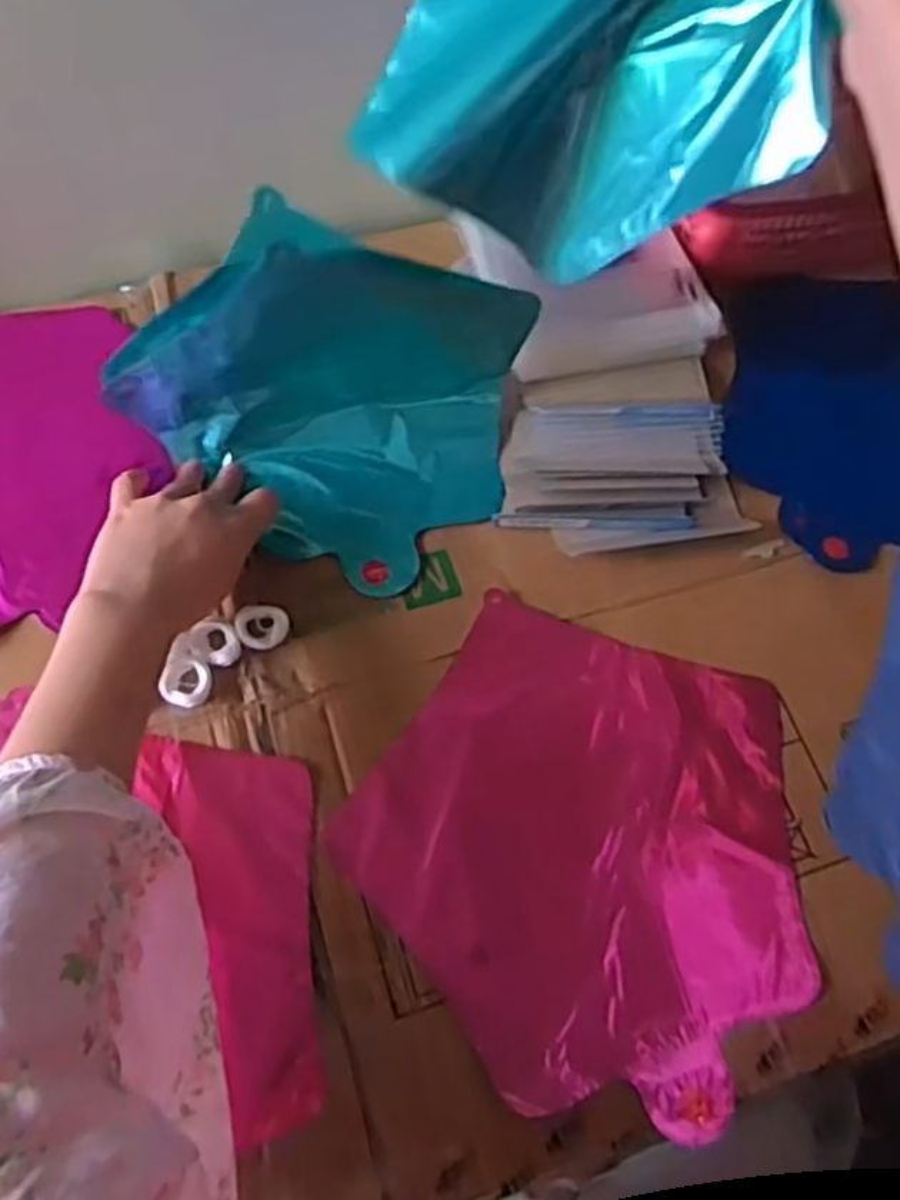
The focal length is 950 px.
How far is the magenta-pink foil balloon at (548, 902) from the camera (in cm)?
47.8
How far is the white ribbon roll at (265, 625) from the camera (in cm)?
51.7
